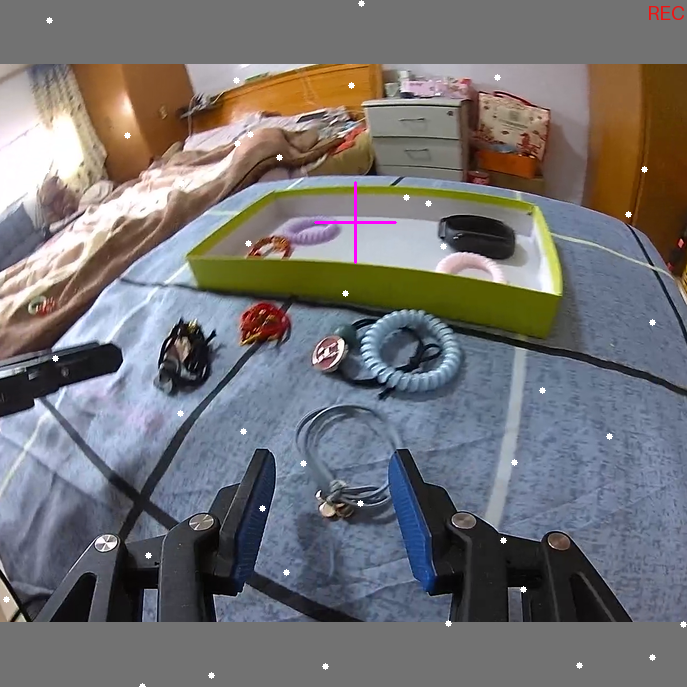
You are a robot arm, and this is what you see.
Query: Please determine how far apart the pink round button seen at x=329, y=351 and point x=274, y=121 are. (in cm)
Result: 177.4 centimeters.
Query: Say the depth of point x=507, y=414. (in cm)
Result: 14.2 centimeters.
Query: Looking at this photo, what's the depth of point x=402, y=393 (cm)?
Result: 16.0 centimeters.
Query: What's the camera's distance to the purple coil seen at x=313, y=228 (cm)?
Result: 31.0 centimeters.
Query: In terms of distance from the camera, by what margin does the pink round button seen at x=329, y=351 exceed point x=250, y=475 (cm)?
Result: 8.2 centimeters.
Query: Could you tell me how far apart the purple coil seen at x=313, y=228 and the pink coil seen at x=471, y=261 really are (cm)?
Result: 15.8 centimeters.
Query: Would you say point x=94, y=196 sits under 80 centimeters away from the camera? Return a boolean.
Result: False
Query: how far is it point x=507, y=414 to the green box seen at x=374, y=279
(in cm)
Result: 10.6 centimeters.
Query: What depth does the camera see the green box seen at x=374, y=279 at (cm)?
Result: 19.2 centimeters.
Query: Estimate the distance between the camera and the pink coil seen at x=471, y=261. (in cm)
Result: 22.5 centimeters.
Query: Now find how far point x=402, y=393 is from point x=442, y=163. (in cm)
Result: 131.8 centimeters.
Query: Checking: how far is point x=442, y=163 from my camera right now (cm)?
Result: 116.3 centimeters.
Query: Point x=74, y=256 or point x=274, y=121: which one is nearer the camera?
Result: Point x=74, y=256.
